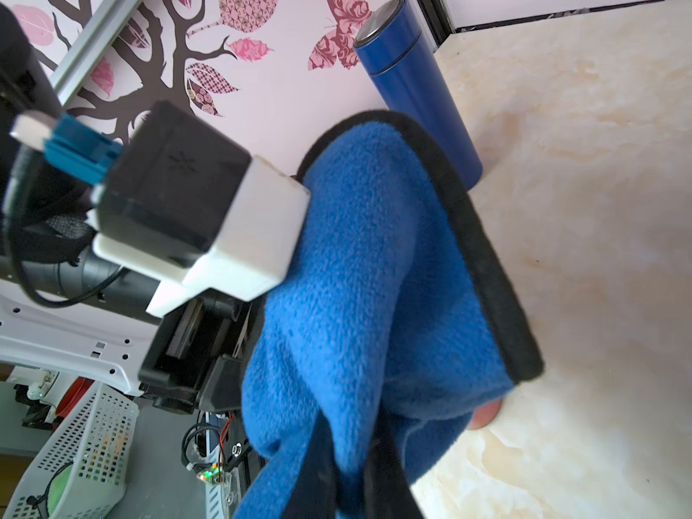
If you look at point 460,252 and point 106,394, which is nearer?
point 460,252

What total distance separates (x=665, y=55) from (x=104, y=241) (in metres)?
0.573

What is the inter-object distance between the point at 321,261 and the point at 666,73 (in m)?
0.509

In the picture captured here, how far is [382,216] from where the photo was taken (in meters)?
0.080

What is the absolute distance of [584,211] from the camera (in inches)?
13.15

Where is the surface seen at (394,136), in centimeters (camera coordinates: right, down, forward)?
(1.5, -3.6, 8.9)

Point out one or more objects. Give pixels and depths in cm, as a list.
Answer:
- soft blue fleece cloth (369,270): 7.7 cm

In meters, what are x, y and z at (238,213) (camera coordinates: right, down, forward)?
(-0.029, -0.012, 0.077)

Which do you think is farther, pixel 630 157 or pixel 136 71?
pixel 136 71

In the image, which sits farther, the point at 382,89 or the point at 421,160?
the point at 382,89

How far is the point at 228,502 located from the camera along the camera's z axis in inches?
15.32

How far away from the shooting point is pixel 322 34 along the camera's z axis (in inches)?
22.95

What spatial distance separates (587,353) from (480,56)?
1.862 ft

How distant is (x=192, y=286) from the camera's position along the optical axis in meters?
0.089

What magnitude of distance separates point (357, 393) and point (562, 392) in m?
0.275

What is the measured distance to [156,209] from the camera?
6.8 cm

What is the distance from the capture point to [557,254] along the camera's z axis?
326mm

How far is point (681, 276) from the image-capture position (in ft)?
0.851
